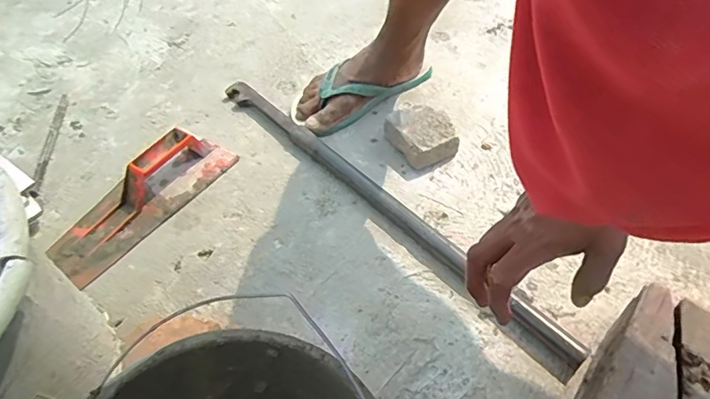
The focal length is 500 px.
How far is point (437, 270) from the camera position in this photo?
50.7 centimetres

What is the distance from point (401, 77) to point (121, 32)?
48.5 cm

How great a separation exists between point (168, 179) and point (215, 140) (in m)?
0.084

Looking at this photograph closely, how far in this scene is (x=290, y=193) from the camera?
22.75 inches

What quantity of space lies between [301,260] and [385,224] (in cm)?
10.0

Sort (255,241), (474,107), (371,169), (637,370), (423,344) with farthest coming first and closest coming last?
(474,107), (371,169), (255,241), (423,344), (637,370)

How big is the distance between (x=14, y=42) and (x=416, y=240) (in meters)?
0.743

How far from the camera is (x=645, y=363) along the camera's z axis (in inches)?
14.64

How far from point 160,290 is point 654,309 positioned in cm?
44.3

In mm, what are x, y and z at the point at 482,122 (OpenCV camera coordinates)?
(167, -101, 658)

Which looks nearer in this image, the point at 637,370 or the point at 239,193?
the point at 637,370

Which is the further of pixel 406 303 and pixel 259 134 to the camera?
pixel 259 134

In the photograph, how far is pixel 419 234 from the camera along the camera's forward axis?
0.539 metres

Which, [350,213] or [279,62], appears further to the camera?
[279,62]

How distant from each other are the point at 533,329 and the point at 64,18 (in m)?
0.883

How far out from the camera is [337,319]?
469 millimetres

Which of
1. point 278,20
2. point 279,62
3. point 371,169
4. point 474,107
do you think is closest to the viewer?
point 371,169

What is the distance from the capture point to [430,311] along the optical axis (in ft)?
1.552

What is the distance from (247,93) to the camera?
68.1cm

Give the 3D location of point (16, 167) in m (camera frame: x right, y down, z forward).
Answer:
(-0.426, -0.041, 0.630)

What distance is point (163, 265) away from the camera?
1.700 ft

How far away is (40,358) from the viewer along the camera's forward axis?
0.336 metres

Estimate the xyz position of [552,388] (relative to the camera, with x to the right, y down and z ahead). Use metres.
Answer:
(0.169, 0.161, 0.427)
